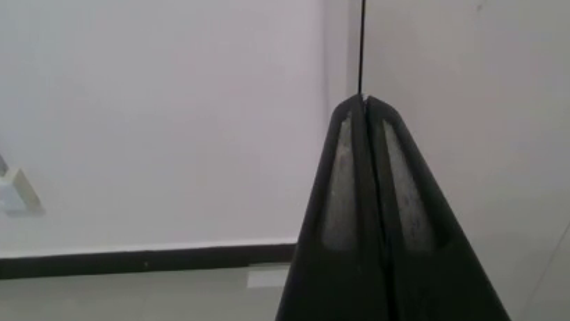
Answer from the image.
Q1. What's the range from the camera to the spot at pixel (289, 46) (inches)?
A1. The camera is 22.0 in from the spot at pixel (289, 46).

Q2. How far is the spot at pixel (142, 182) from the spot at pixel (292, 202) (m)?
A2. About 0.234 m, straight-line.

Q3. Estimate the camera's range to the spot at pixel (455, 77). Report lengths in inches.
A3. Around 12.6 in.

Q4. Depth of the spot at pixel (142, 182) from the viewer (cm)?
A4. Roughly 71.7 cm from the viewpoint.

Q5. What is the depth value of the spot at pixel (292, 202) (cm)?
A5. About 75.3 cm.

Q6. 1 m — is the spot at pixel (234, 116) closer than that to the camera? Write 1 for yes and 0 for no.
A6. 1

